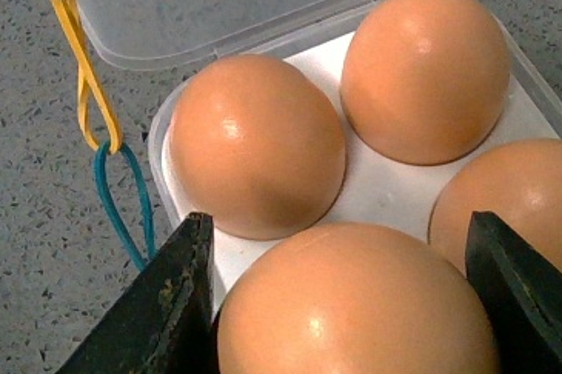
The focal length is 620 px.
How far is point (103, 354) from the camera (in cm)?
6.8
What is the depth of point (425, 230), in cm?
14.4
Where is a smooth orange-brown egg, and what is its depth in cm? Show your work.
Pixel: (427, 62)
Edge pixels: (346, 60), (506, 89)
Size in the image = sqrt((506 - 346)^2 + (89 - 60)^2) = 163 px
Real size: about 3.9 cm
Depth = focal length * real size / size in the image = 620 * 3.9 / 163 = 14.8 cm
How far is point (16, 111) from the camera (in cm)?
20.1
